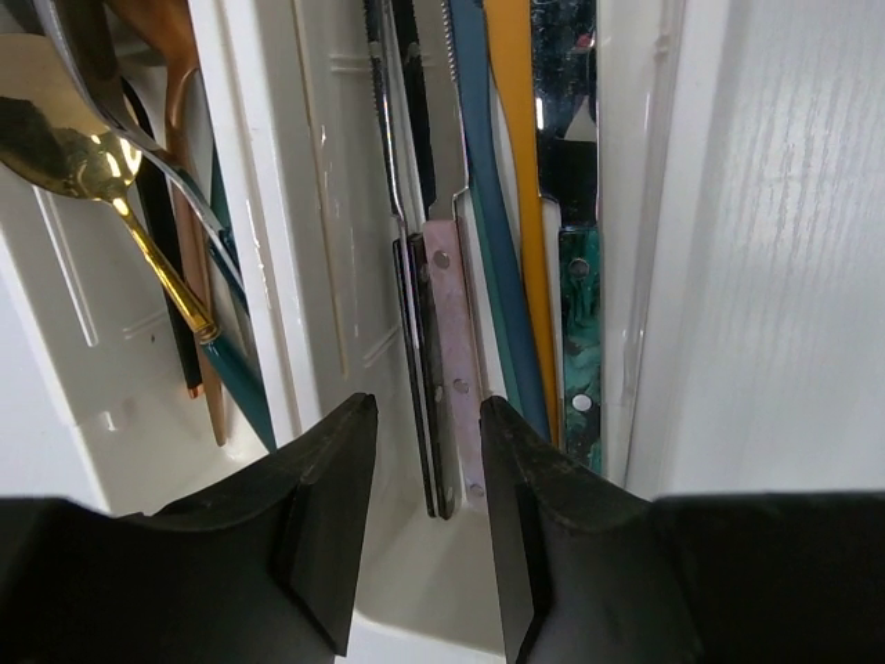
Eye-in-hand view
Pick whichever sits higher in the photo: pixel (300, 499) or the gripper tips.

the gripper tips

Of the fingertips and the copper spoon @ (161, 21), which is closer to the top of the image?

the copper spoon @ (161, 21)

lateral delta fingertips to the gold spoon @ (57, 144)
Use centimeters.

left by 10.5 centimeters

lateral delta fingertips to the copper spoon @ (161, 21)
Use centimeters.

left by 6.8 centimeters

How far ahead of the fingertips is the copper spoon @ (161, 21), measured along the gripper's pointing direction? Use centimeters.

about 7.1 centimeters

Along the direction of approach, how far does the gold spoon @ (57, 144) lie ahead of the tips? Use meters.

about 0.058 meters

